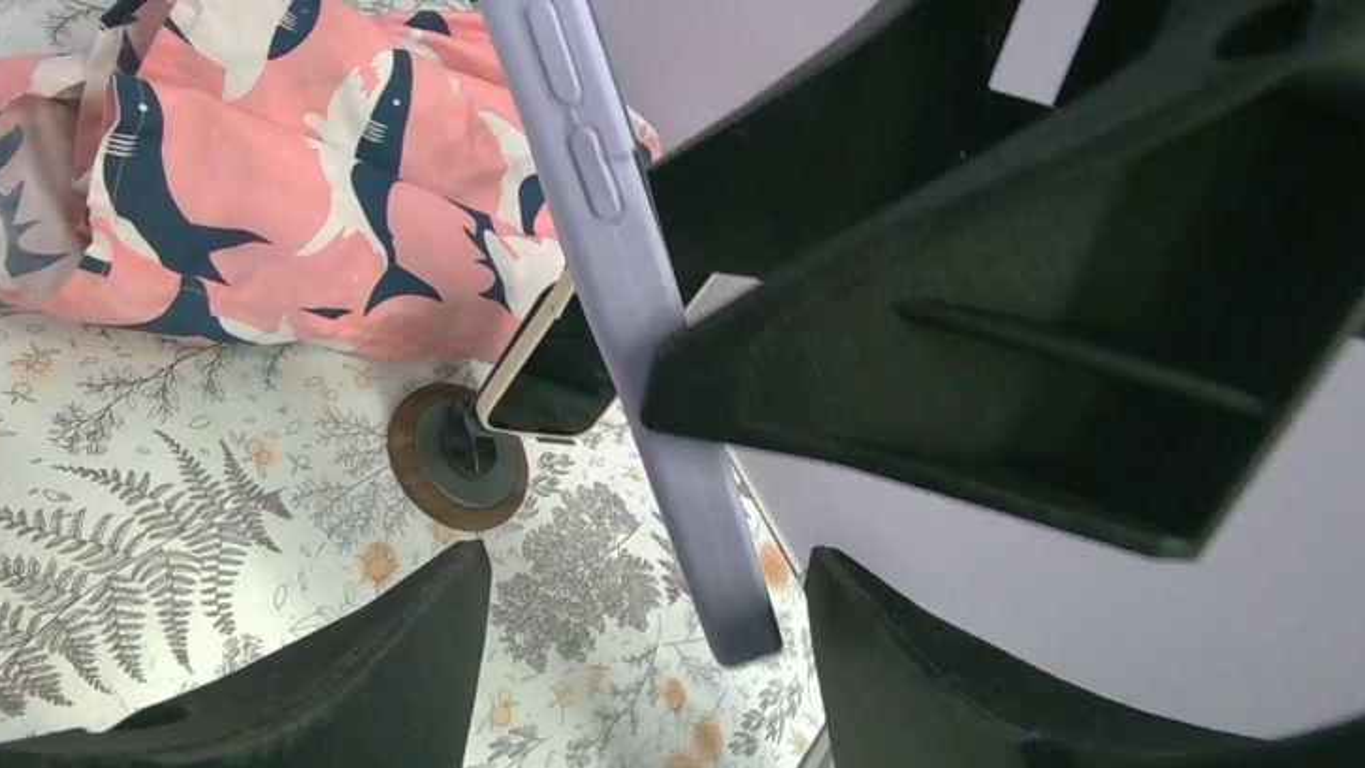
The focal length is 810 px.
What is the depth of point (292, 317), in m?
0.40
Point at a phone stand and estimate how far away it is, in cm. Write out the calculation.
Location: (456, 460)
Edges: (404, 403), (508, 516)
Apparent size = √((508 − 404)² + (516 − 403)²) = 154 px
Actual size ≈ 9.1 cm
Distance from the camera = focal length × actual size / apparent size = 810 × 9.1 / 154 = 47.9 cm
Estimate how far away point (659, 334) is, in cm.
10.9
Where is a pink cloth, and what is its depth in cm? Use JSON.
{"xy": [245, 177], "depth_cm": 39.8}
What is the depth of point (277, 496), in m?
0.40
